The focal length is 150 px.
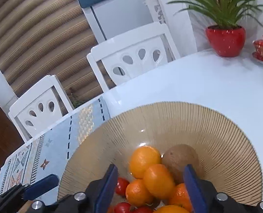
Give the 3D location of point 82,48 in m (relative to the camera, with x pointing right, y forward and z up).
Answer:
(-0.559, 1.591, 0.669)

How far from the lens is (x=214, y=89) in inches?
13.98

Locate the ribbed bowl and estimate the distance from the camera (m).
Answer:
(228, 139), 0.170 m

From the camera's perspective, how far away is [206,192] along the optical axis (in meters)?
0.07

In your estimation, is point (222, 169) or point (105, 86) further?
point (105, 86)

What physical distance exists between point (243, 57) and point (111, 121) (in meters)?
0.52

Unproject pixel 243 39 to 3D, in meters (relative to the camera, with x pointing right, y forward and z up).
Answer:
(0.375, 0.392, 0.259)

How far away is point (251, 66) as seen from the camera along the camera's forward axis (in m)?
0.38

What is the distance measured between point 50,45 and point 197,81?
1.68 m

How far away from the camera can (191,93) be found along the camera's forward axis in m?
0.38

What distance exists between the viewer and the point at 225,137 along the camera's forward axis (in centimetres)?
17.5

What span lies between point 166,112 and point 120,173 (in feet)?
0.45

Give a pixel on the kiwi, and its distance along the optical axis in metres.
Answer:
(181, 158), 0.188 metres

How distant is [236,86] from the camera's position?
13.03 inches

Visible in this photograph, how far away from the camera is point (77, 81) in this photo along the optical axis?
5.742 ft

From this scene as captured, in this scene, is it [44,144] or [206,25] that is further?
[206,25]

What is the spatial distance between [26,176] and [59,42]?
1536 millimetres

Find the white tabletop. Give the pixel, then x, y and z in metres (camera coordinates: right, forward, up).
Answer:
(260,95), at (0.308, 0.272, 0.042)

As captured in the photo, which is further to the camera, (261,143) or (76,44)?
(76,44)

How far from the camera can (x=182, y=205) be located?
14.6 centimetres
